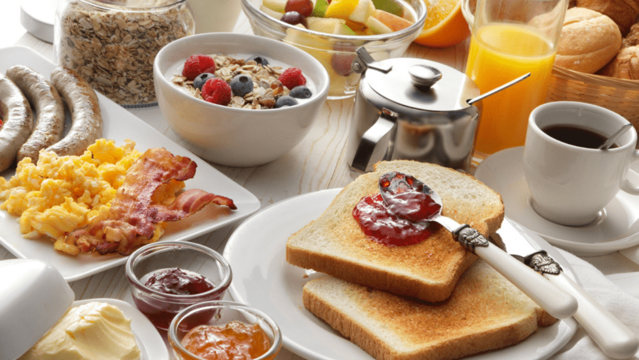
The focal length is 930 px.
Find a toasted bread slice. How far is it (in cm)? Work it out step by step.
Pixel: (397, 262)
Edge pixels: (286, 260), (503, 214)
Size in the image = √((503 - 286)² + (260 - 214)²) = 222 px
Physical size ≈ 13.6 cm
Depth = focal length × physical size / size in the image = 930 × 13.6 / 222 = 57.0 cm
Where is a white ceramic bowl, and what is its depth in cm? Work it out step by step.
Pixel: (233, 122)
Edge pixels: (155, 85), (316, 117)
Size in the image = √((316 - 155)² + (117 - 85)²) = 164 px
Physical size ≈ 11.6 cm
Depth = focal length × physical size / size in the image = 930 × 11.6 / 164 = 65.8 cm
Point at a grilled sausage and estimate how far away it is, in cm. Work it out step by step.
Pixel: (42, 110)
Edge pixels: (32, 70), (37, 160)
Size in the image = √((37 - 32)² + (160 - 70)²) = 90 px
Physical size ≈ 6.6 cm
Depth = focal length × physical size / size in the image = 930 × 6.6 / 90 = 68.2 cm
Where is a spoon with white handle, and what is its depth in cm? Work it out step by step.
Pixel: (472, 240)
Edge pixels: (381, 177), (573, 312)
Size in the image = √((573 - 381)² + (312 - 177)²) = 235 px
Physical size ≈ 13.7 cm
Depth = focal length × physical size / size in the image = 930 × 13.7 / 235 = 54.2 cm
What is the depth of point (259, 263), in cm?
56.9
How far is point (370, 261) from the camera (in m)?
0.560
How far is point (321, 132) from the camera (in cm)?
75.2
